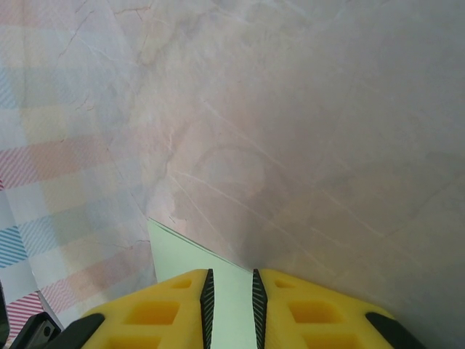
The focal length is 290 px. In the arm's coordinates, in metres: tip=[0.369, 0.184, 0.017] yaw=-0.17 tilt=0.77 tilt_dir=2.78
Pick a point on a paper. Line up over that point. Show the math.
Paper: pixel (174, 251)
Where the gripper would land: (247, 273)
Error right in the image: about -0.045 m
Error up in the image: about -0.012 m (measured parallel to the ground, though from here the point appears above the landing spot)
Image right, in the arm's axes = (cos(yaw), sin(yaw)) = (cos(-0.17), sin(-0.17)) = (0.986, -0.169)
Image up, in the arm's axes = (-sin(yaw), cos(yaw)) = (0.169, 0.986)
Move = error right * image right + error up * image up = -0.045 * (0.986, -0.169) + (-0.012) * (0.169, 0.986) = (-0.046, -0.004) m
Goal = tip + move = (0.369, 0.184) + (-0.046, -0.004) = (0.323, 0.180) m
Distance to move = sqrt((-0.046)^2 + (-0.004)^2) = 0.046 m
Lined up already (within 0.02 m)? 0.046 >= 0.02, so no
